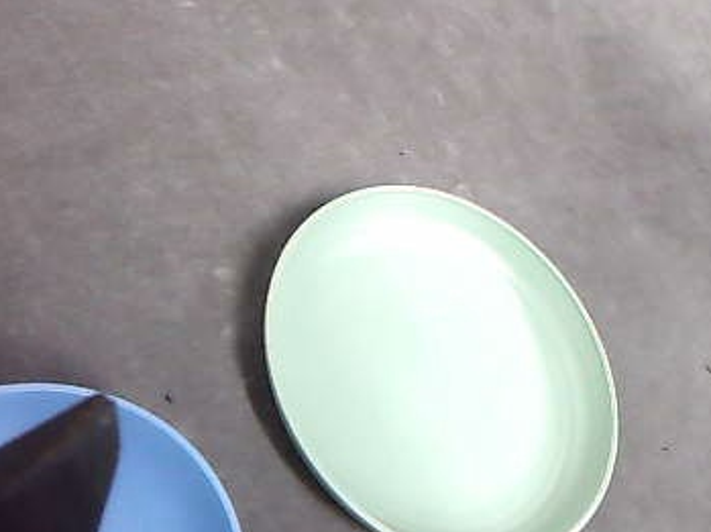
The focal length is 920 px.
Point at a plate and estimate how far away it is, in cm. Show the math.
Pixel: (443, 371)
Edges: (295, 233), (586, 524)
Apparent size = sqrt((586 - 295)^2 + (524 - 233)^2) = 412 px
Real size: about 19.7 cm
Distance = focal length * real size / apparent size = 920 * 19.7 / 412 = 44.0 cm
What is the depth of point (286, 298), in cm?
43.2
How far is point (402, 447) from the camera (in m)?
0.430
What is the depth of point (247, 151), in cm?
49.4
